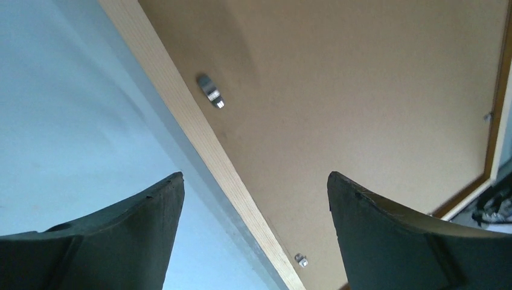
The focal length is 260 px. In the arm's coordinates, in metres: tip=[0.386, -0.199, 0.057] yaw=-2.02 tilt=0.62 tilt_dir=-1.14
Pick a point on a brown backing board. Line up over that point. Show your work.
Brown backing board: at (362, 90)
Going straight down, the gripper lands at: (233, 154)
Gap right in the picture ≈ 0.113 m
Gap up in the picture ≈ 0.033 m
Picture right, in the arm's axes = (cos(yaw), sin(yaw)) = (cos(-2.02), sin(-2.02)) = (-0.434, -0.901)
Picture up, in the arm's axes = (-sin(yaw), cos(yaw)) = (0.901, -0.434)
Move = gap right × picture right + gap up × picture up = 0.113 × (-0.434, -0.901) + 0.033 × (0.901, -0.434) = (-0.019, -0.116) m
Target = tip + move = (0.386, -0.199) + (-0.019, -0.116) = (0.367, -0.315) m
Distance to move = √((-0.019)² + (-0.116)²) = 0.118 m
Lined up already (within 0.02 m)? 0.118 ≥ 0.02, so no
